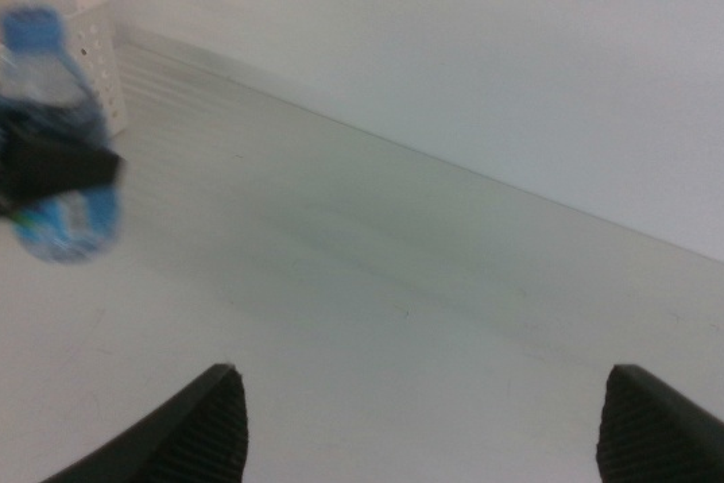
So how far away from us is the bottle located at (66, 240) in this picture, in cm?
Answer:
The range from the camera to the bottle located at (66, 240) is 37.2 cm.
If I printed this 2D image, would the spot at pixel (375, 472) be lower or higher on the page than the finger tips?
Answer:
The spot at pixel (375, 472) is lower in the 2D image.
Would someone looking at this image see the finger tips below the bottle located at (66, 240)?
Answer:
Yes.
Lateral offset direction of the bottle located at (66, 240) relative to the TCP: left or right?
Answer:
The bottle located at (66, 240) is positioned to the gripper's left.
